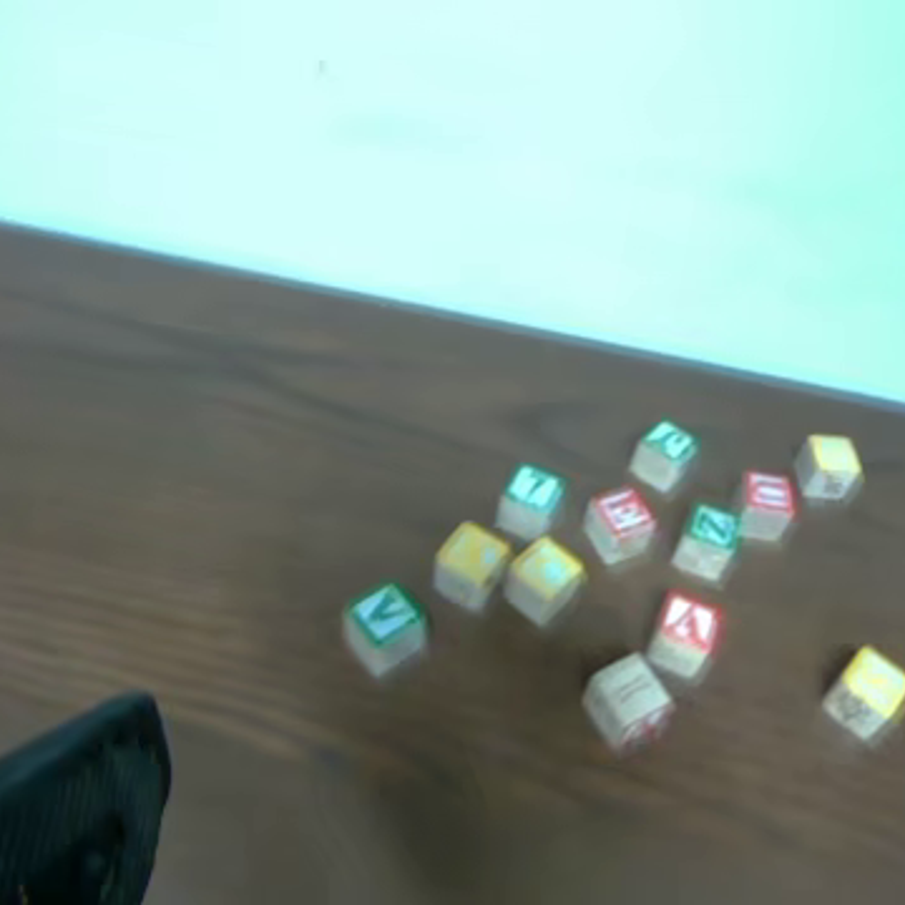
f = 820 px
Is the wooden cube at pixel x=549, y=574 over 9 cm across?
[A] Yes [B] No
B

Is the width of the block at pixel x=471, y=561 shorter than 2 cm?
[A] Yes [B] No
B

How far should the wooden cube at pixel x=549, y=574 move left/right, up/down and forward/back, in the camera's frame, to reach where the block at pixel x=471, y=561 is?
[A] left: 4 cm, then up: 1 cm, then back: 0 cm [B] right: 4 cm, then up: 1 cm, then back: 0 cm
A

